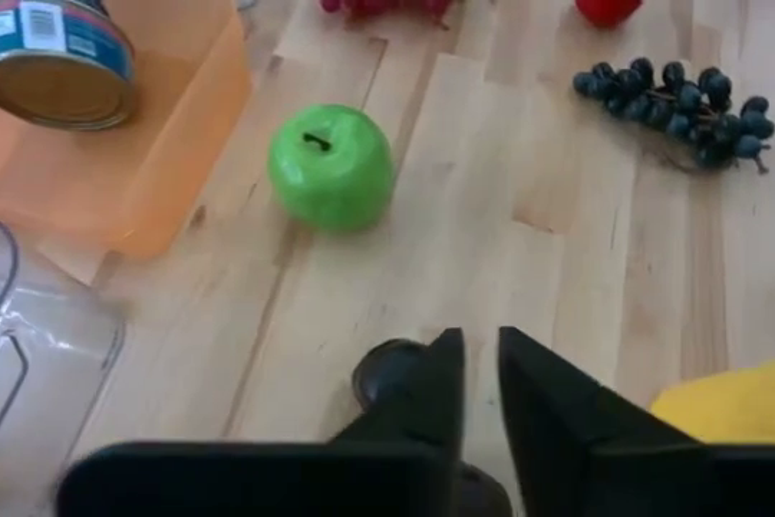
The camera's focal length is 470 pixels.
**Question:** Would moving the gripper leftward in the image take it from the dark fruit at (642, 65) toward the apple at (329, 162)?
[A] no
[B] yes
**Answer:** [B]

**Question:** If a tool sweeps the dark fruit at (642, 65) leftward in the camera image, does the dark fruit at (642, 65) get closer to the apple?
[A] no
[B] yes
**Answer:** [B]

